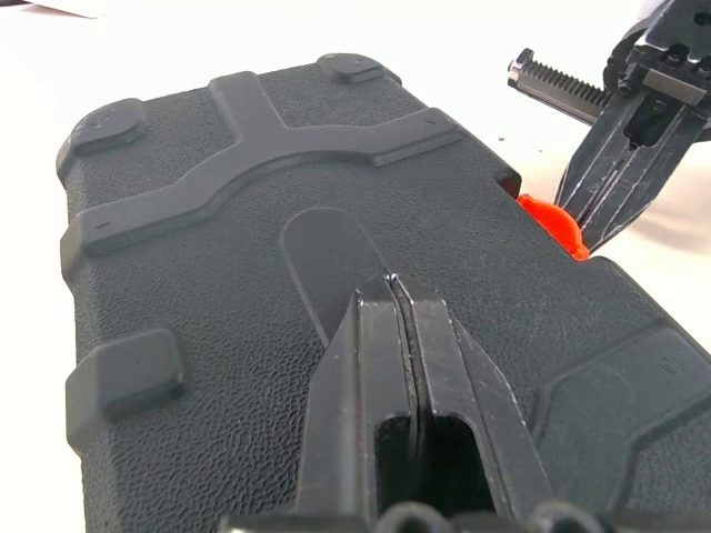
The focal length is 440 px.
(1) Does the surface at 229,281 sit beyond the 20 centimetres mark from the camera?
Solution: No
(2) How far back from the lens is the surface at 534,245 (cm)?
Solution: It's roughly 12.7 centimetres from the lens.
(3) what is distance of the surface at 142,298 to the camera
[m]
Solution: 0.117 metres, roughly.
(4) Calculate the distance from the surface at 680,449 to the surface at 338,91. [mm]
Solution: 159 millimetres
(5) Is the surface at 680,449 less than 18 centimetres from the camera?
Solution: Yes
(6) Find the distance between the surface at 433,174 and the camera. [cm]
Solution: About 14.7 centimetres from the camera.
